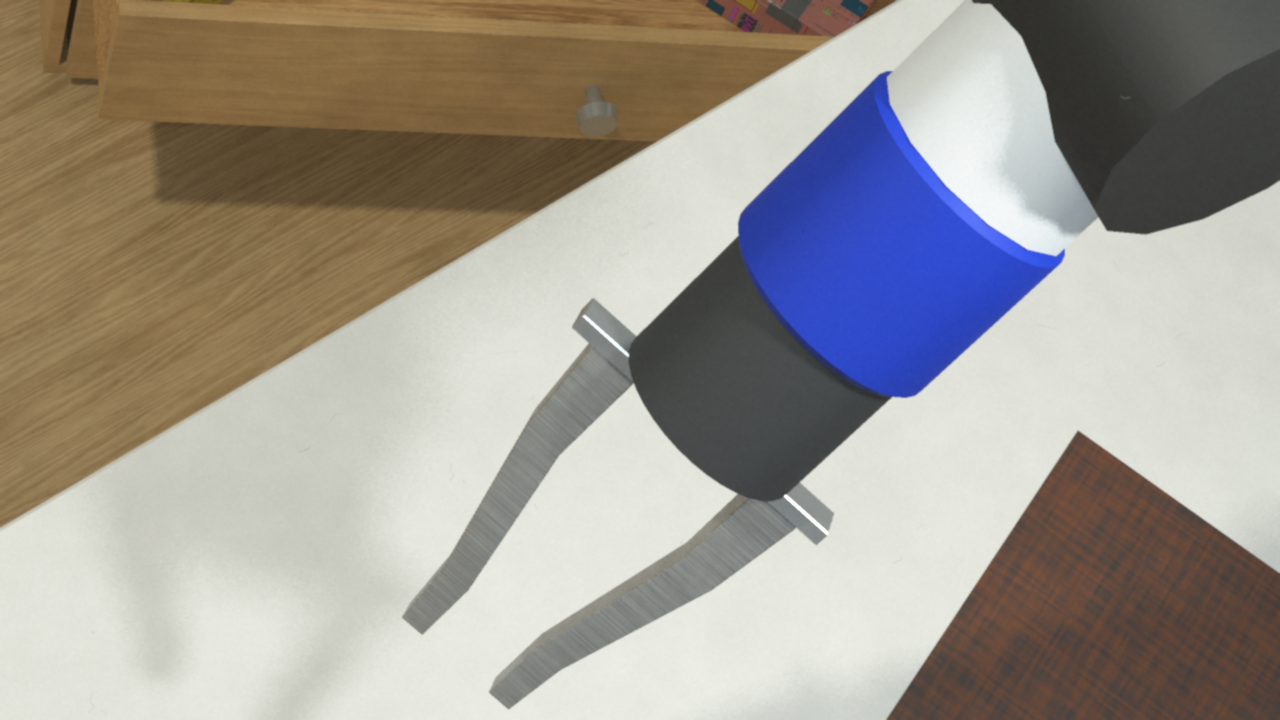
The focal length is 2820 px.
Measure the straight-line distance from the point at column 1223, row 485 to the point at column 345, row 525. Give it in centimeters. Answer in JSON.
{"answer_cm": 37.3}
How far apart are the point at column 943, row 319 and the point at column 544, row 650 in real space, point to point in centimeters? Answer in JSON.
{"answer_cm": 18.2}
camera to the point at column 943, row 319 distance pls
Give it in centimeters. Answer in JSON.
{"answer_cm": 77.9}
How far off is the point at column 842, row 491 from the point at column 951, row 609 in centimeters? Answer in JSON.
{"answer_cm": 6.3}
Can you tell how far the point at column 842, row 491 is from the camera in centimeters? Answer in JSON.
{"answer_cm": 111.6}
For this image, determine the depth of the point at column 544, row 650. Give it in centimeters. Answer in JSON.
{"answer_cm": 87.9}
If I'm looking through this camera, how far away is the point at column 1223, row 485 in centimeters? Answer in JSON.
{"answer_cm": 117.1}
